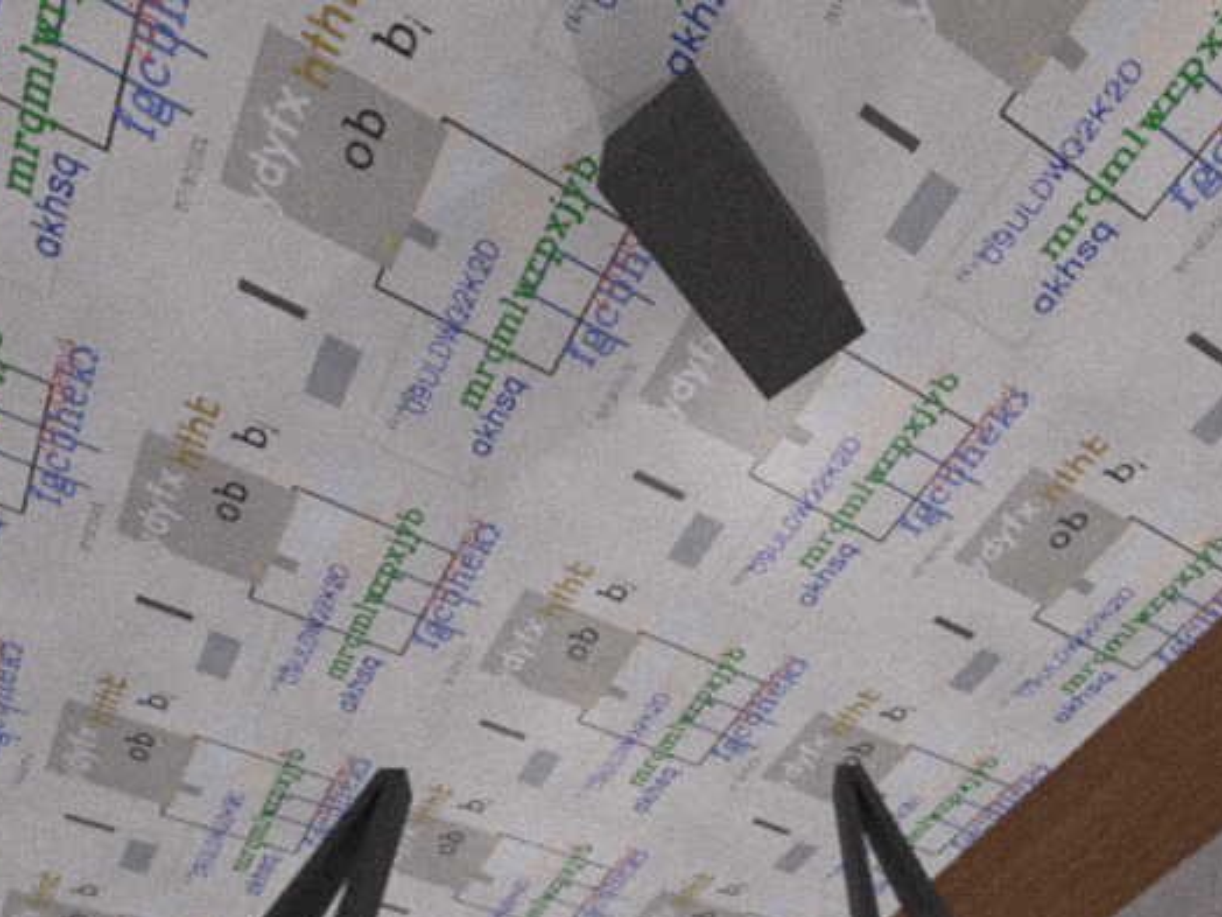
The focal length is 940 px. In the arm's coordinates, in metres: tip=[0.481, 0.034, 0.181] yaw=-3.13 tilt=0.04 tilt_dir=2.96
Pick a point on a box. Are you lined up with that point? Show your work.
Box: pixel (726, 234)
Where the gripper would land: (636, 250)
Error right in the image ≈ 0.025 m
Error up in the image ≈ 0.023 m
Image right, in the arm's axes = (cos(yaw), sin(yaw)) = (cos(-3.13), sin(-3.13)) = (-1.000, -0.012)
Image up, in the arm's axes = (-sin(yaw), cos(yaw)) = (0.012, -1.000)
Move = error right × image right + error up × image up = 0.025 × (-1.000, -0.012) + 0.023 × (0.012, -1.000) = (-0.025, -0.023) m
Target = tip + move = (0.481, 0.034) + (-0.025, -0.023) = (0.456, 0.011) m
Distance to move = √((-0.025)² + (-0.023)²) = 0.034 m
Lined up (within 0.02 m)? 0.034 ≥ 0.02, so no
